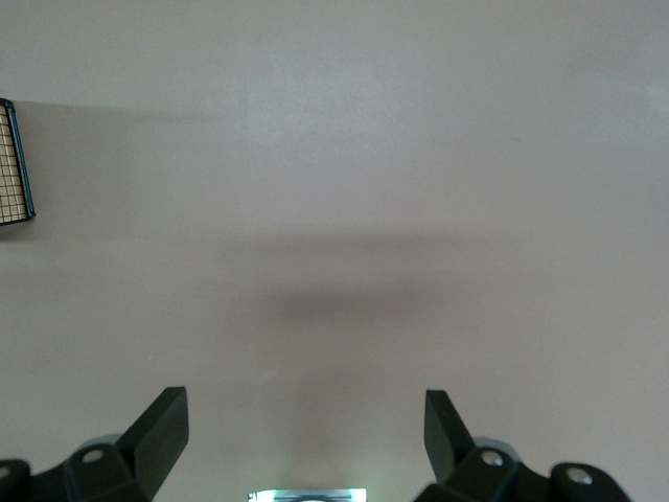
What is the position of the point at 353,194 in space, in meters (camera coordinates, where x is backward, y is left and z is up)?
(-0.560, -0.023, 0.081)

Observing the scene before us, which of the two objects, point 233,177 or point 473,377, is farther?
point 473,377

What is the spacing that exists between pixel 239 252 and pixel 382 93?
0.956 feet

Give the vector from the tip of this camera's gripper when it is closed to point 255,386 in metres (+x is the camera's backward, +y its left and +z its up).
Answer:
(-0.457, 0.115, -0.146)

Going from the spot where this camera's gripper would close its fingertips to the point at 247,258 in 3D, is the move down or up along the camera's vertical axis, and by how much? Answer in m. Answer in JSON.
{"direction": "up", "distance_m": 0.051}

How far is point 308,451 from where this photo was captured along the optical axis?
64.7cm

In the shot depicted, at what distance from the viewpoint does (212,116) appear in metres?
0.535

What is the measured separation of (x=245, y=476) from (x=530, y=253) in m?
0.568

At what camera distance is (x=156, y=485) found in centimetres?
12.3

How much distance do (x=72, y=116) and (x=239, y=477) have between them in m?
0.594

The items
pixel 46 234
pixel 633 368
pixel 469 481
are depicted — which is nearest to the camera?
pixel 469 481

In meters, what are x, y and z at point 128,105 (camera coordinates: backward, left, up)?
(-0.530, 0.276, 0.195)

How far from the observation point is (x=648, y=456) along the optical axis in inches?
25.90

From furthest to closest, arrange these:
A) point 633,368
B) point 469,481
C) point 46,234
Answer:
point 633,368 → point 46,234 → point 469,481

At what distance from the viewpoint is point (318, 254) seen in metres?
0.578

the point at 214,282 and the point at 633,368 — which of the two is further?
the point at 633,368

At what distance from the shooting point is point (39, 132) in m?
0.535

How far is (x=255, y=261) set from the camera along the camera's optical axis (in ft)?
1.899

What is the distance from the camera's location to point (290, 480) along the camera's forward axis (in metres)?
0.658

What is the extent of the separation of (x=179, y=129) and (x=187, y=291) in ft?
0.744

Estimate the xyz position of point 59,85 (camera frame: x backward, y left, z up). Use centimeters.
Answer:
(-52.3, 36.3, 21.9)

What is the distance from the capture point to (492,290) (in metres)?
0.595

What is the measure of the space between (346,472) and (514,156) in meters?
0.551

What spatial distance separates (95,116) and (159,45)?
0.127 m

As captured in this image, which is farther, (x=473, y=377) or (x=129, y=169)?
(x=473, y=377)

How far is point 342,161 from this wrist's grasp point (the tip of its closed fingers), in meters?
0.429

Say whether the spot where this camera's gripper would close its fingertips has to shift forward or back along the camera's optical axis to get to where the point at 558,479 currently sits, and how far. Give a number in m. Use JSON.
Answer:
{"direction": "back", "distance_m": 0.067}
